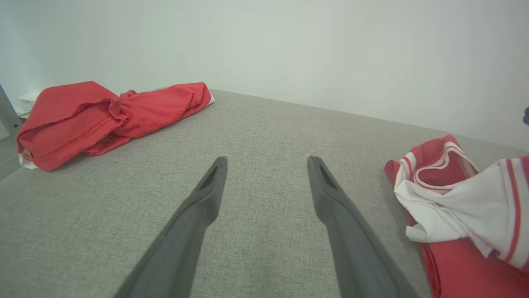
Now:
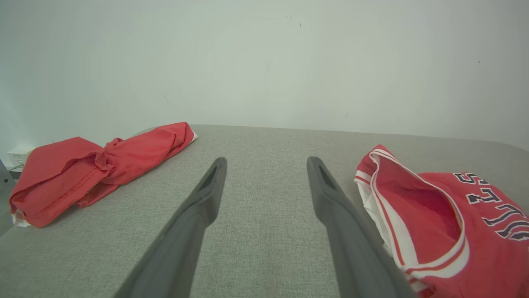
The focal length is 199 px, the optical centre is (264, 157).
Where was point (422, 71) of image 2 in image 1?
[459, 63]
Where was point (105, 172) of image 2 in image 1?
[118, 121]
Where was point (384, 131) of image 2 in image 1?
[406, 123]
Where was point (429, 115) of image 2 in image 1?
[456, 112]
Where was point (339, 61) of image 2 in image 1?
[373, 40]
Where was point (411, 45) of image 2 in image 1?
[453, 32]
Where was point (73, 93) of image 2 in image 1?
[87, 42]
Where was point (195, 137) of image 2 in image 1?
[212, 100]
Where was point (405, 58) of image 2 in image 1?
[444, 45]
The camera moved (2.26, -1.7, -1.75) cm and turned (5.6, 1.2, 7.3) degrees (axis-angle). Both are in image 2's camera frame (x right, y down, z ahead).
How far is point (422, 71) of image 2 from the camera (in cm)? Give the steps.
Match in image 1: (459, 63)
Lens distortion: too large to triangulate
Depth by eye ≈ 58.5 cm
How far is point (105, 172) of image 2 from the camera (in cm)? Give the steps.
Match in image 1: (118, 121)
Lens distortion: small
Corrected for the turn = (118, 121) rotated by (-5.6, -1.2, -7.3) degrees = (111, 159)
Shift in y = 159 − 172 = -13 px
Pixels from centre = 159 − 157 = 2 px
Depth = (focal length × move down − pixels from centre × move ahead) ÷ shift = (199 × (-1.7) − 2 × (-1.75)) ÷ (-13) = (-338.3 − (-3.5)) ÷ (-13) = -334.8 ÷ (-13) = 25.8 cm
